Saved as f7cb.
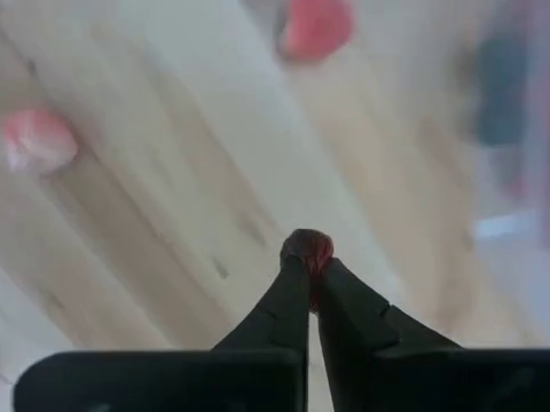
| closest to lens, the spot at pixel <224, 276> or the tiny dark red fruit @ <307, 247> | the tiny dark red fruit @ <307, 247> |
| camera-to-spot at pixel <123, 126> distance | 180 mm |
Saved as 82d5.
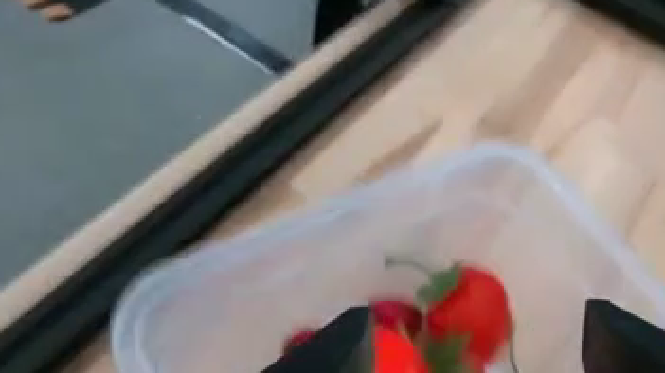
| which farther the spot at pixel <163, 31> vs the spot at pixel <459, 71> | the spot at pixel <163, 31> |
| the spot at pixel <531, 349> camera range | 285 mm |
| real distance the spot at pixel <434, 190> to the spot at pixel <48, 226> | 1171 mm |
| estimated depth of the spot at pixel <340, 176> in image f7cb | 198 mm |
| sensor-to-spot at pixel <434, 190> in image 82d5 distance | 244 mm |
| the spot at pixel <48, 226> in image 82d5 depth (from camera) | 1258 mm |
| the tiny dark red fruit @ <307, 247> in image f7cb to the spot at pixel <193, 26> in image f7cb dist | 124 mm |
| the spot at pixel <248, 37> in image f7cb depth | 175 mm |
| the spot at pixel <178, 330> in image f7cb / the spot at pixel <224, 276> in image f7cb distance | 42 mm |
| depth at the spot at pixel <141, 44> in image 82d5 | 1612 mm |
